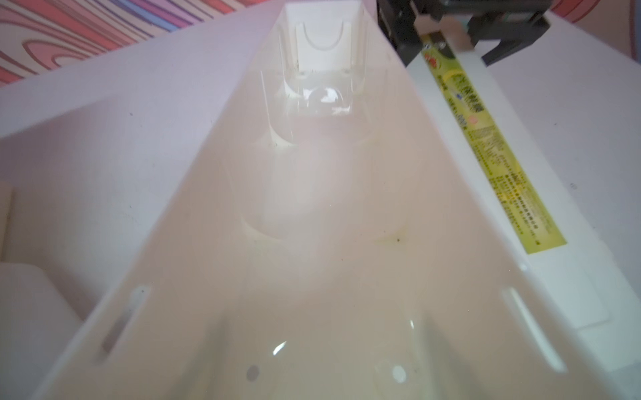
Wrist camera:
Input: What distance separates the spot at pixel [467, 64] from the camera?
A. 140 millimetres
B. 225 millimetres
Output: B. 225 millimetres
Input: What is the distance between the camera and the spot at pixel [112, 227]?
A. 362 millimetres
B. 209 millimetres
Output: B. 209 millimetres
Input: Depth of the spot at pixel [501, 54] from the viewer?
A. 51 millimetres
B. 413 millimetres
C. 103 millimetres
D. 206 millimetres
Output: D. 206 millimetres
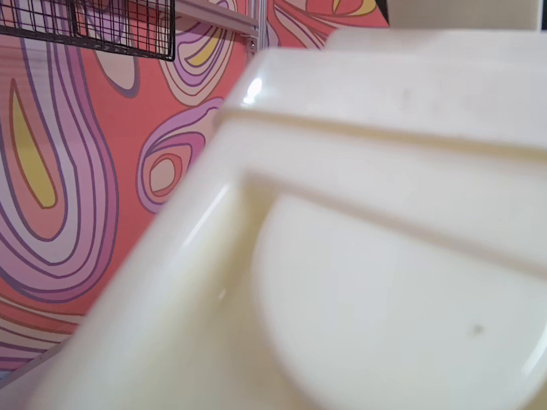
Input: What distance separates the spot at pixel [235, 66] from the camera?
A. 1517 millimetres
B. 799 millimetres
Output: B. 799 millimetres
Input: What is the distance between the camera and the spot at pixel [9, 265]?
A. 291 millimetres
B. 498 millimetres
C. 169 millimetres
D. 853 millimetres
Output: B. 498 millimetres
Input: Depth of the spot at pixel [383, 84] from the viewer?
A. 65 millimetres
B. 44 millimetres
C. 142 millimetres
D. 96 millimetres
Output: A. 65 millimetres
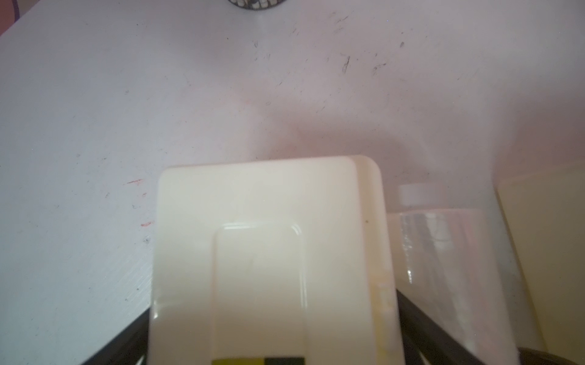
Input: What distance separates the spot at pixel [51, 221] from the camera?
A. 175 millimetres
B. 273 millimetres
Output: A. 175 millimetres
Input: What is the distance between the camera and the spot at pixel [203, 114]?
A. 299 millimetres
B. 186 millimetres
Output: B. 186 millimetres
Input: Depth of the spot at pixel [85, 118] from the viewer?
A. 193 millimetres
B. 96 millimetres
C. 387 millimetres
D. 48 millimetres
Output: A. 193 millimetres
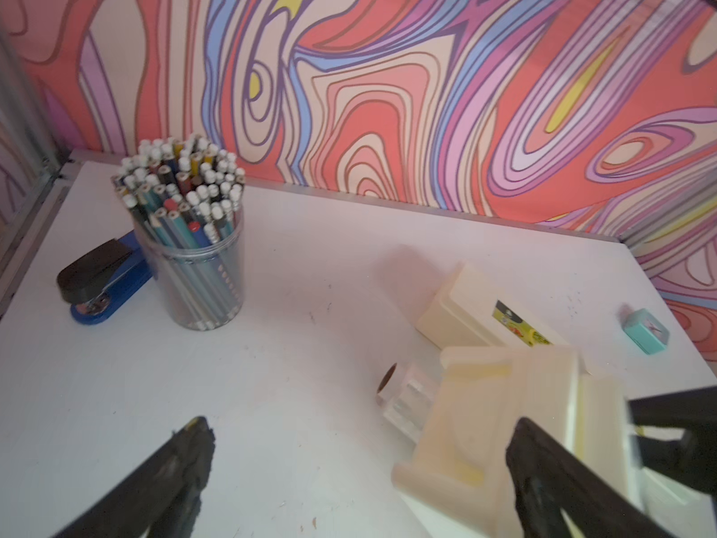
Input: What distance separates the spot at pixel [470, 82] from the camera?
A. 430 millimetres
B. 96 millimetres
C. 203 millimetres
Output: A. 430 millimetres
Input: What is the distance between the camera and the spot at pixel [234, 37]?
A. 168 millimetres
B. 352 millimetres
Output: B. 352 millimetres
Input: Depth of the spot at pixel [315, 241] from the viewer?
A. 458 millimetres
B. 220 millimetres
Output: A. 458 millimetres
